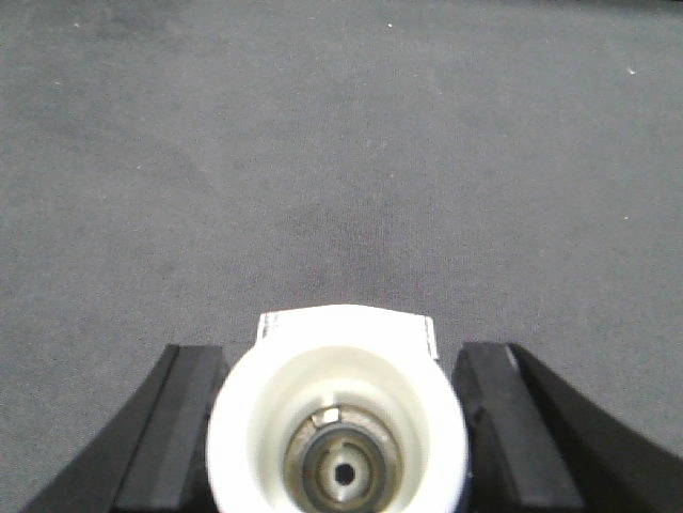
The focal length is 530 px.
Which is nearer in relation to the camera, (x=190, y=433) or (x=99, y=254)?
(x=190, y=433)

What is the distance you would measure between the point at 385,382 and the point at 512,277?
41.3 cm

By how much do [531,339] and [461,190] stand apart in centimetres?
17.6

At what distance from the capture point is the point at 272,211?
532 mm

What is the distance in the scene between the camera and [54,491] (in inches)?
2.77

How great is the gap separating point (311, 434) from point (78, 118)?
2.012 feet

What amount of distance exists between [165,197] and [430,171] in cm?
27.9

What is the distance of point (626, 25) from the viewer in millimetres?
755

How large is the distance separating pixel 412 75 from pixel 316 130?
162 millimetres

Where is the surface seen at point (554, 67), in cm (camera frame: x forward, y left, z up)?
(69.1, -27.8, 22.3)

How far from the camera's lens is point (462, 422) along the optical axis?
91 millimetres

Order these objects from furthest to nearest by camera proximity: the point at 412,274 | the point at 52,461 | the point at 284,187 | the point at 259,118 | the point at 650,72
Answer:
the point at 650,72 → the point at 259,118 → the point at 284,187 → the point at 412,274 → the point at 52,461

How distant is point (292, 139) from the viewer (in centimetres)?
59.9

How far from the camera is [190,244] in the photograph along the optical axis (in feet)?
1.656

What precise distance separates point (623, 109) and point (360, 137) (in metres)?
0.323

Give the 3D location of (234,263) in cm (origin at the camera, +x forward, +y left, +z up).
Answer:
(49.2, 9.9, -2.2)

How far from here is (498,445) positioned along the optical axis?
0.082m

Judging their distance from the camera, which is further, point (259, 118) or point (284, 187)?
point (259, 118)

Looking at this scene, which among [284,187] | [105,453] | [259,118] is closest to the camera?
[105,453]

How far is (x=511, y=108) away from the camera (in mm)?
638

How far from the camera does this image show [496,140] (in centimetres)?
60.3

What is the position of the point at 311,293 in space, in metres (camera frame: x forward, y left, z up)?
(0.474, 0.027, -0.048)

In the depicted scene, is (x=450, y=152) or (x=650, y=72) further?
(x=650, y=72)
